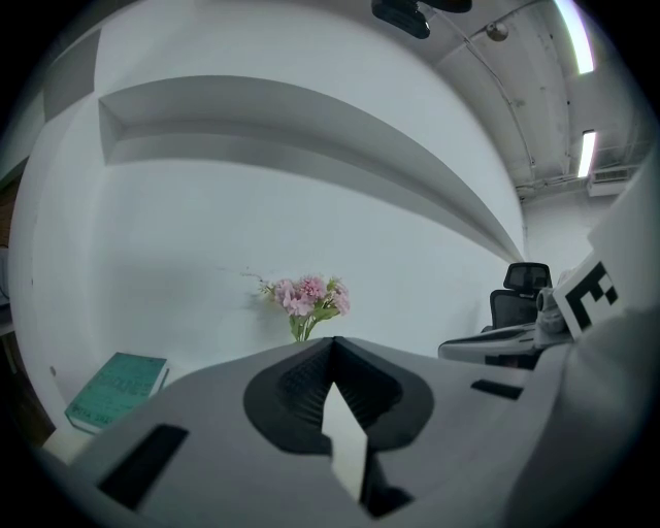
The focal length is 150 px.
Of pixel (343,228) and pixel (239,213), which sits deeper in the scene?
Pixel (343,228).
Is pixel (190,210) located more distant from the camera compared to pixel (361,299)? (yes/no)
no
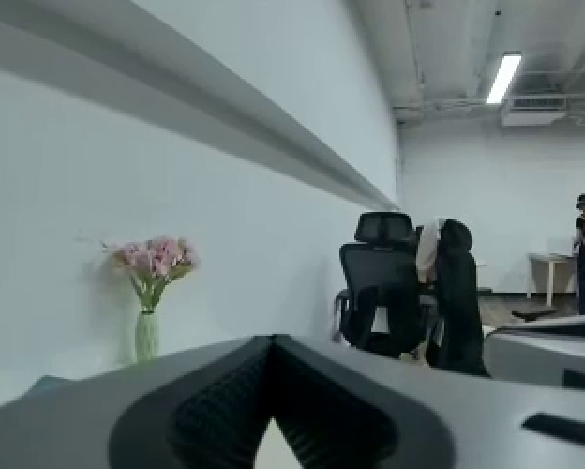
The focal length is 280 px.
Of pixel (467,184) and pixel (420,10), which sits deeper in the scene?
Pixel (467,184).
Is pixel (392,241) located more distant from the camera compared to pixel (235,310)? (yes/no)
yes
